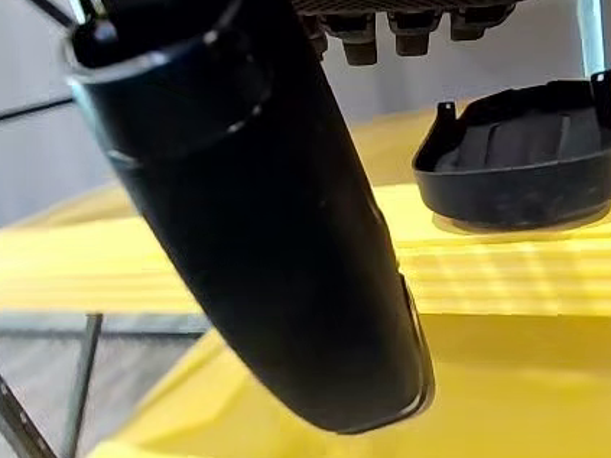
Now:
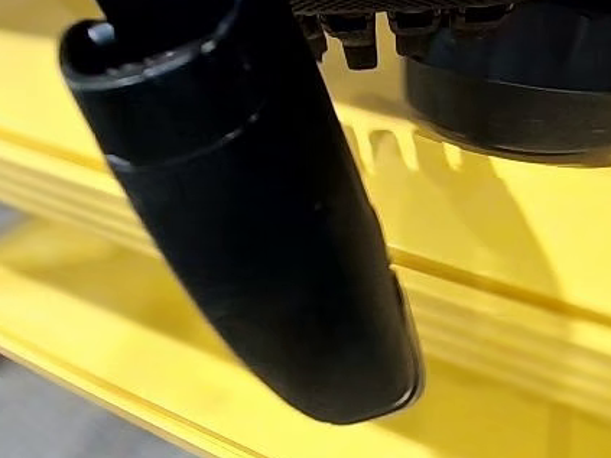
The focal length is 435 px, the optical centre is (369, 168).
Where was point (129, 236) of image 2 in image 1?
hidden
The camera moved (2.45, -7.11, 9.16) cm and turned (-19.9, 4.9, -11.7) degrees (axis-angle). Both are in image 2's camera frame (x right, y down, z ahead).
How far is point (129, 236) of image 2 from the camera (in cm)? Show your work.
Same point in image 1: hidden, so can't triangulate
Depth: about 19.3 cm
